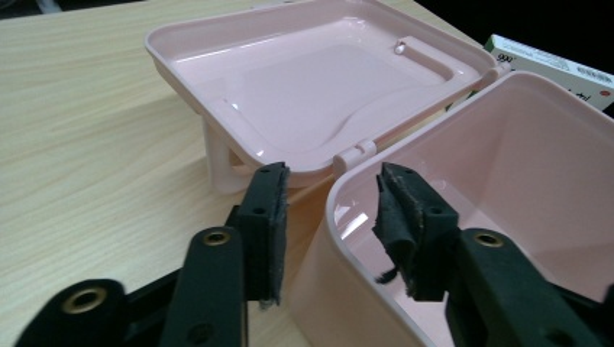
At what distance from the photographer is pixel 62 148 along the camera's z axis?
254 mm

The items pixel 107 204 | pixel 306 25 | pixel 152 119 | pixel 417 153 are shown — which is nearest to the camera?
pixel 417 153

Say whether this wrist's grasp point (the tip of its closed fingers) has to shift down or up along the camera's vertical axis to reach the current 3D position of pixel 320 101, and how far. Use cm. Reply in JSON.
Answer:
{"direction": "up", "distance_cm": 5.5}

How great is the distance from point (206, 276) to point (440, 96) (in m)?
0.195

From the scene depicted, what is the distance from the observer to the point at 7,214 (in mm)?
215

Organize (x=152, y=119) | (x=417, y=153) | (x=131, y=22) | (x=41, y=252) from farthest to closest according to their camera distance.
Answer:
(x=131, y=22)
(x=152, y=119)
(x=41, y=252)
(x=417, y=153)

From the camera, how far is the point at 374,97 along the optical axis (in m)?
0.219

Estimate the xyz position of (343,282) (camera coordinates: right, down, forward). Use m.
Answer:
(0.014, 0.043, 0.122)

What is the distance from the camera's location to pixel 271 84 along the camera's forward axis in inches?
8.45

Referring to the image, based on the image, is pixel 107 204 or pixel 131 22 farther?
pixel 131 22

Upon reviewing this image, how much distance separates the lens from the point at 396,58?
10.44 inches

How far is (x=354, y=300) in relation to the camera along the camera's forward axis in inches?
4.81

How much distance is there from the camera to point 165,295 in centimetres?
6.8

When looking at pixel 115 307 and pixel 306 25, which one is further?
pixel 306 25

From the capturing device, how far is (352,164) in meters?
0.134

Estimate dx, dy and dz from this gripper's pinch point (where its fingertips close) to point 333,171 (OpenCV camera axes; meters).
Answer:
(0.002, -0.008, 0.025)

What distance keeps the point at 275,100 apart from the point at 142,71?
20.2cm

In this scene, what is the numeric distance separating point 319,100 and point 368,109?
1.35 inches

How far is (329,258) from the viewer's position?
0.124 m

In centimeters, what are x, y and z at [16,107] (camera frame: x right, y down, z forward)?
(-24.9, -5.7, 26.8)

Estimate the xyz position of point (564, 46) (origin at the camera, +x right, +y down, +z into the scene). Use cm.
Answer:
(46.5, -23.0, 56.4)

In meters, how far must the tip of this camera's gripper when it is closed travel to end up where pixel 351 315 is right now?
0.055

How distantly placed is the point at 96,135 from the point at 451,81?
0.958 feet

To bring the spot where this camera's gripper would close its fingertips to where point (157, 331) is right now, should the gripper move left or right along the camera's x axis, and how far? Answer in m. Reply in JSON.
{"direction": "left", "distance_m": 0.040}

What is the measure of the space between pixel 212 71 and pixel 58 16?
27.7 centimetres

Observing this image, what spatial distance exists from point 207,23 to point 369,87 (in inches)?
4.77
